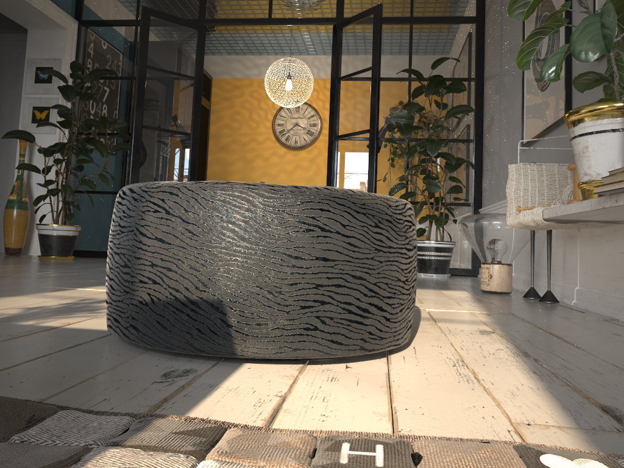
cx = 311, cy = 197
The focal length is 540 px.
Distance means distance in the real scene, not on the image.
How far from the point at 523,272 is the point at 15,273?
294cm

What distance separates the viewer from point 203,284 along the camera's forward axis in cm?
97

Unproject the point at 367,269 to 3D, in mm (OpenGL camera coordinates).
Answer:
(107, -140, -1041)

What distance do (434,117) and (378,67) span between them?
0.76 m

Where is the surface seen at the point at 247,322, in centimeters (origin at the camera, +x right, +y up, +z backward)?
(-11, -22, -96)

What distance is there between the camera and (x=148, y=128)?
489 centimetres

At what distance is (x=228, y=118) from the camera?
796 cm

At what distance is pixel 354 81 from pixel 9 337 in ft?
13.3

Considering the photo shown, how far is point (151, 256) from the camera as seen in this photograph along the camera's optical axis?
40.3 inches

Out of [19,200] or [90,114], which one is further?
[90,114]

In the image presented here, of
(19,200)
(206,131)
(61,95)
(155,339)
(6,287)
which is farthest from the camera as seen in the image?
(206,131)

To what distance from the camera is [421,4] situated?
5.06 meters

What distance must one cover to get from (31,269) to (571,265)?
2994mm

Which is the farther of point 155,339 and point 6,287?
point 6,287

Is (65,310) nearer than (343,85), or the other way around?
(65,310)

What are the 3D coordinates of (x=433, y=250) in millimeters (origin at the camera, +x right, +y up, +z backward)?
(970, -423, -4302)

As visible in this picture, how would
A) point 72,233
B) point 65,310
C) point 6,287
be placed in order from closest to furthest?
point 65,310 < point 6,287 < point 72,233

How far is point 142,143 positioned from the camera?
485 cm

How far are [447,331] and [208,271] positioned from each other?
82 centimetres

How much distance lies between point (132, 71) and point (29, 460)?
5314 millimetres

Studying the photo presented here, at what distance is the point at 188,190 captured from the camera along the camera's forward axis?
1013 millimetres

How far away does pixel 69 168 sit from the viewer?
4.63m

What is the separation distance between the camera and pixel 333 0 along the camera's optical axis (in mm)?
5166
